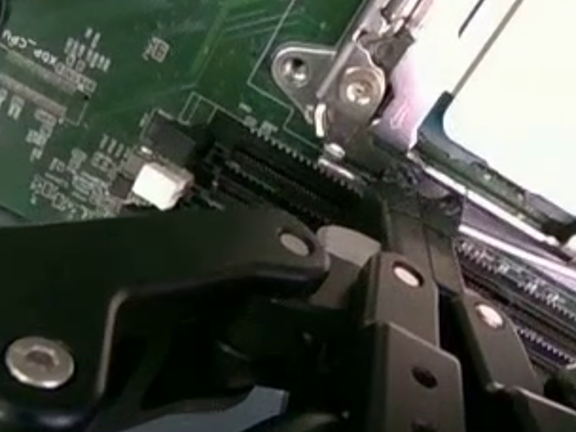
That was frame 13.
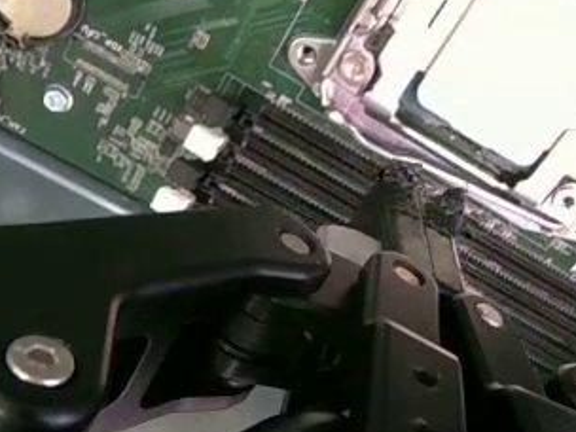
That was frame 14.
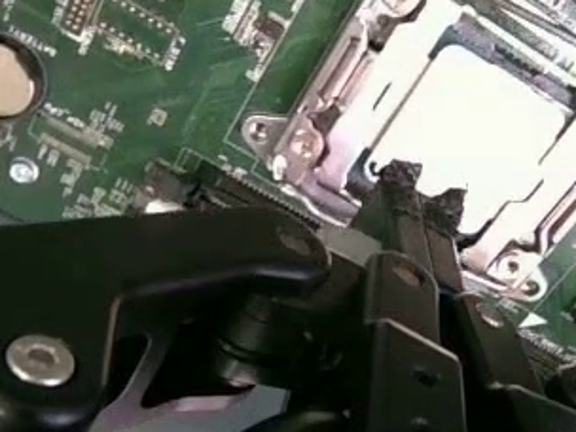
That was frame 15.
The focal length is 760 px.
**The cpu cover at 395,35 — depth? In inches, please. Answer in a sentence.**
The estimated depth of the cpu cover at 395,35 from the camera is 7.4 in.

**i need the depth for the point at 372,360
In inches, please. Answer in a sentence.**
From the viewpoint of this photo, the point at 372,360 is 3.5 in away.

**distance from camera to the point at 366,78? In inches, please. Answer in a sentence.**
The point at 366,78 has a depth from the camera of 7.6 in.

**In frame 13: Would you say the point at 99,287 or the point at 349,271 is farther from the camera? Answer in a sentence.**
As for the point at 99,287 and the point at 349,271, the farther away is the point at 349,271.

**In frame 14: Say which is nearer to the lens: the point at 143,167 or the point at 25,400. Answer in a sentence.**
Weighing the point at 143,167 against the point at 25,400 for camera distance, the nearer is the point at 25,400.

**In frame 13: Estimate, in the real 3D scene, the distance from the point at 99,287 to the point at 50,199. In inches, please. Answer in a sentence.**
A string stretched from the point at 99,287 to the point at 50,199 would measure 3.6 in.

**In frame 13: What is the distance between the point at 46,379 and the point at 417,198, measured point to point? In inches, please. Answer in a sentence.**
The direct distance between the point at 46,379 and the point at 417,198 works out to 3.8 in.

